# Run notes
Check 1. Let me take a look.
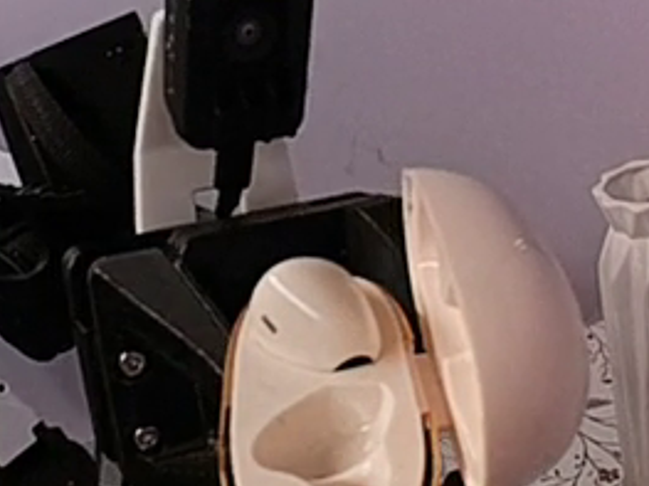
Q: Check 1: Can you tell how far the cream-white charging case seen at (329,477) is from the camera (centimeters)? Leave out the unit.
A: 8.9
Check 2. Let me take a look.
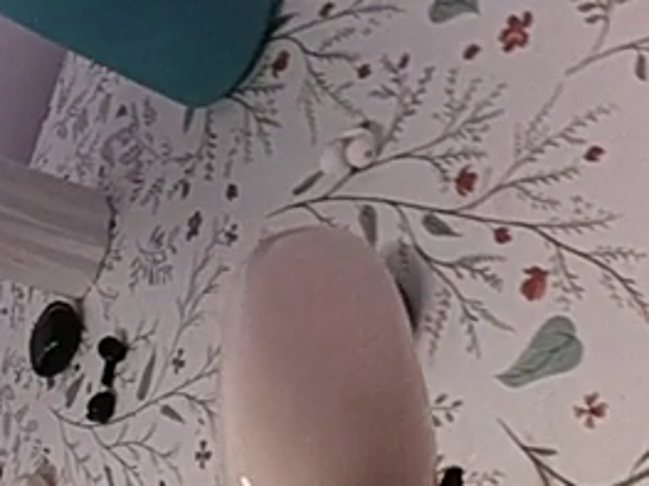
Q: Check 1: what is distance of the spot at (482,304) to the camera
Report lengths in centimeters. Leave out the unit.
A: 8.9
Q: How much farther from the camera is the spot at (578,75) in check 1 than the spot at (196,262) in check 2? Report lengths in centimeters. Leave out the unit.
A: 29.0
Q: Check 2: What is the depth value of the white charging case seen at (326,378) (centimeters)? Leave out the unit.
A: 8.3
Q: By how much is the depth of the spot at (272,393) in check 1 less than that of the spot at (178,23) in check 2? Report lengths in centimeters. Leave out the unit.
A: 34.1
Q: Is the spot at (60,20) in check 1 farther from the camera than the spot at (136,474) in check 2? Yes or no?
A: yes
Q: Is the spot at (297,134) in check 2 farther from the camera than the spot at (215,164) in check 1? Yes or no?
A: yes
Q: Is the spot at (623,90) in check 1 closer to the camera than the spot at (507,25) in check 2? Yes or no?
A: no
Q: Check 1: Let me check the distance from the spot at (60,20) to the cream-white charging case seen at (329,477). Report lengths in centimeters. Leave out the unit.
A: 63.9
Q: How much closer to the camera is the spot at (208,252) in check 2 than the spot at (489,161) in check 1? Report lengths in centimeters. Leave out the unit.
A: 31.0
